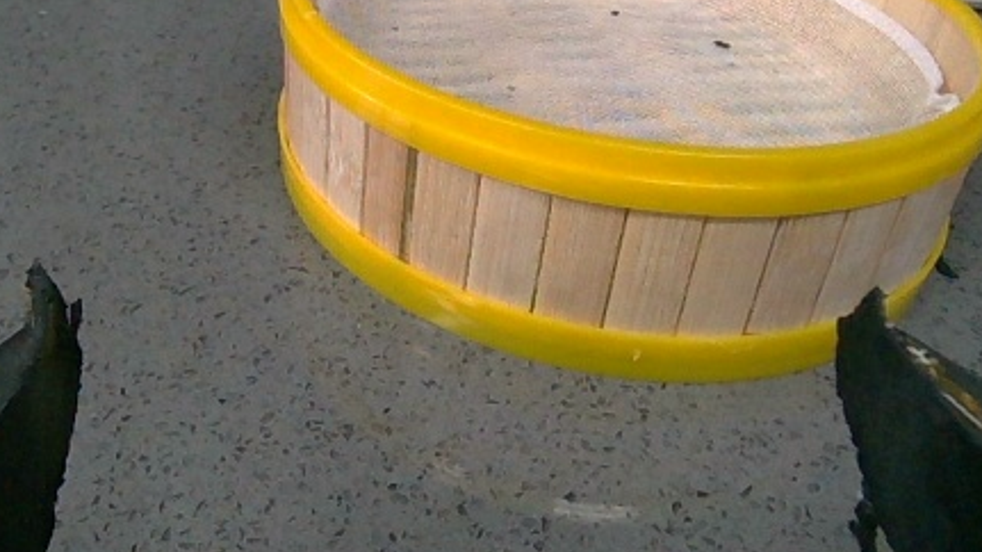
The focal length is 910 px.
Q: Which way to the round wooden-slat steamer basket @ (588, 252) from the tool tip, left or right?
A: Right
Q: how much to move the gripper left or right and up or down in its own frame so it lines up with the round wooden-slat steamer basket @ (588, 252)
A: Right: 4.3 cm / down: 5.8 cm
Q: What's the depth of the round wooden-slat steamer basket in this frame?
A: ~21.5 cm
